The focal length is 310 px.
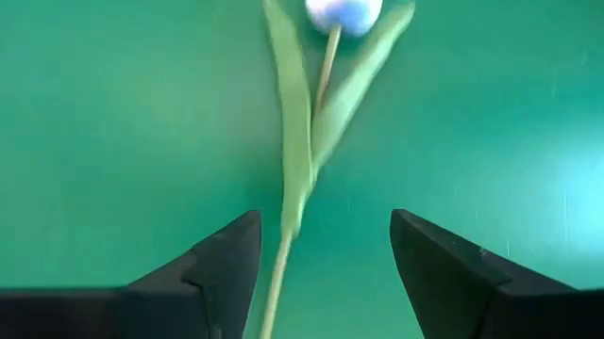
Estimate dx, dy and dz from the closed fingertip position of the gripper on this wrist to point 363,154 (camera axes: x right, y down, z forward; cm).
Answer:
(2.0, -2.5, 4.1)

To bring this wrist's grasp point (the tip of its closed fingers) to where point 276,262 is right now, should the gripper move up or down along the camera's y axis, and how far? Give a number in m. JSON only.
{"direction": "down", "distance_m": 0.027}

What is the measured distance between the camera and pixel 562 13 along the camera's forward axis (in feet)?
0.49

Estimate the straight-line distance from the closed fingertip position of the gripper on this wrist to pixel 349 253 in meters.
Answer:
0.05

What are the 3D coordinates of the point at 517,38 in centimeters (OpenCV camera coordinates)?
(10.8, -6.5, 15.1)

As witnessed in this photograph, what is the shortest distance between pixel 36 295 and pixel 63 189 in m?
0.14

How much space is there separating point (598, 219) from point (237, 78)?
194 mm

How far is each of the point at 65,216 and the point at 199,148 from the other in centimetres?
7.3

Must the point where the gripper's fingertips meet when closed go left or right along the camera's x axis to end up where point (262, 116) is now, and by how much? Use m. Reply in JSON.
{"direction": "left", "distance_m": 0.029}

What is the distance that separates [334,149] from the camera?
15.0 centimetres

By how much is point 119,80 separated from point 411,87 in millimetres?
142

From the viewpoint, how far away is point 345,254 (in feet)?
0.49

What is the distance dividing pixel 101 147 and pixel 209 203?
5.9 cm

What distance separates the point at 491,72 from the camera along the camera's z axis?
0.15 m

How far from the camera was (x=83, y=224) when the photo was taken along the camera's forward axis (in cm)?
14.7

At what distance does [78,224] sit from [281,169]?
0.10 m

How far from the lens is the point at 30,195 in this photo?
14.6cm

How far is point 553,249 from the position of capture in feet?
0.50

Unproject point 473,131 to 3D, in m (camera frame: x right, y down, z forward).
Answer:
(0.086, -0.018, 0.151)

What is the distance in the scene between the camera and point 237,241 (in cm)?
7.8

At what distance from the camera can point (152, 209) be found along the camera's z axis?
5.83 inches

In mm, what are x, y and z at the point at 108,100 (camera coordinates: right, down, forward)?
(-93, -33, 147)
